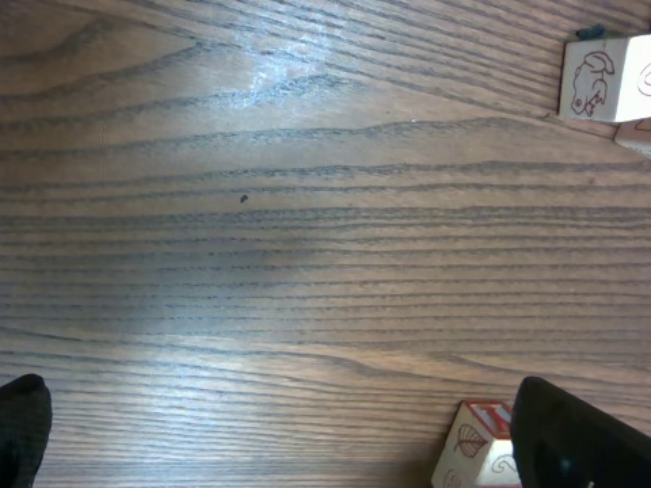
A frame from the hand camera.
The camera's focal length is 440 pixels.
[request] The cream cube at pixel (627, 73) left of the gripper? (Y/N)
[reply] N
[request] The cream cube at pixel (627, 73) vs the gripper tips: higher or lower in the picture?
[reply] higher
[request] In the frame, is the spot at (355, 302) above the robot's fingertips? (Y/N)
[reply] Y
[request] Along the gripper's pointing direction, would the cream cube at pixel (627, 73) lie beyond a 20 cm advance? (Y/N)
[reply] N
